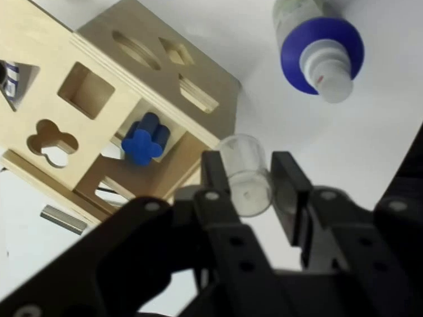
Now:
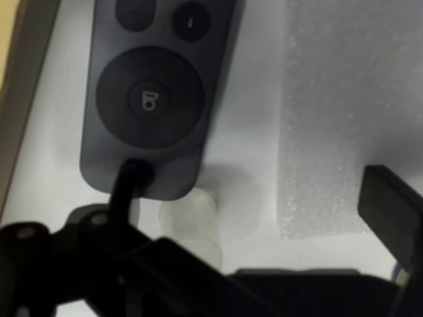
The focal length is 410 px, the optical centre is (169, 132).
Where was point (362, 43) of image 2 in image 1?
out of view
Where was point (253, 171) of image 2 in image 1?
out of view
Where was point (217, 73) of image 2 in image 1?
out of view
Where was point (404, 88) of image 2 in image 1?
out of view
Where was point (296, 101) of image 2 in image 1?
out of view
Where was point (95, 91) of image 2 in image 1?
out of view
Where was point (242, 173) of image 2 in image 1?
out of view
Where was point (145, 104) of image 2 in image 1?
out of view
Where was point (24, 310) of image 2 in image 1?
on the gripper
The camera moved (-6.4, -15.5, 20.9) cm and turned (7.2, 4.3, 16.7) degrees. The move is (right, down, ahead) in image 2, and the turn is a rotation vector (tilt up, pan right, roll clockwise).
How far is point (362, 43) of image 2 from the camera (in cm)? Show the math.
Same point in image 1: out of view, so can't triangulate
Depth ~ 14.2 cm
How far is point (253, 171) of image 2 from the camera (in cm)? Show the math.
Same point in image 1: out of view, so can't triangulate
Depth ~ 16.6 cm
